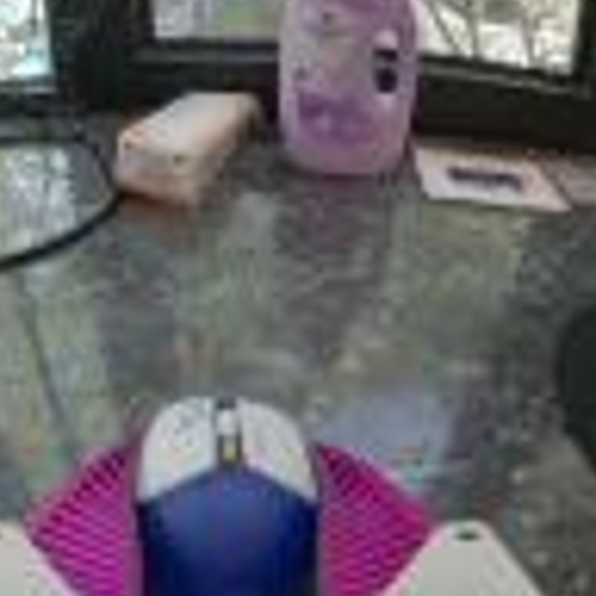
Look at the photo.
1. Could you estimate how far point (344, 102) is from the camera in millimetres? Digits only.
463
2. Find the real distance, not the image one, between point (121, 257) and point (133, 139). I need it in millimetres. Digits only.
110
3. What distance separates point (530, 561) from point (344, 102) in millimetres? Digits only.
392
4. Is point (65, 170) nearer than 300 millimeters to the camera or not? (yes/no)
no
5. Compute the norm of the vector from point (145, 400) to point (65, 170). I need it in millimetres. Digits only.
311
6. Tell me if point (145, 400) is farther away than point (133, 139). (yes/no)
no
